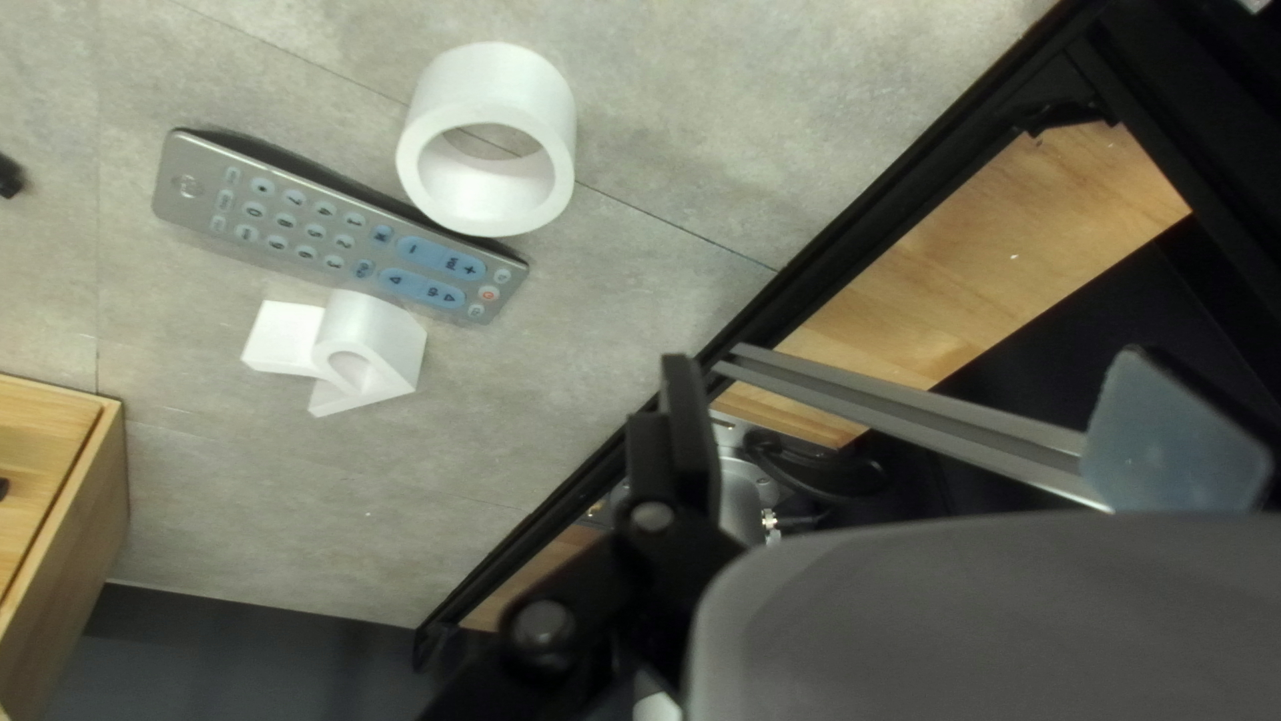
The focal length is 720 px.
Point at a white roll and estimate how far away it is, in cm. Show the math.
Location: (491, 83)
Opposite edges: (482, 235), (490, 42)
Apparent span = sqrt((490 - 482)**2 + (235 - 42)**2) = 193 px
True span ~ 7.2 cm
Distance = focal length * true span / apparent span = 720 * 7.2 / 193 = 26.9 cm
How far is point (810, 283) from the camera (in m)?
0.354
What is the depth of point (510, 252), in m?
0.340
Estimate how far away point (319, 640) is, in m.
0.836
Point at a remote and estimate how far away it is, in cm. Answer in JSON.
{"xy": [242, 191], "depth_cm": 28.9}
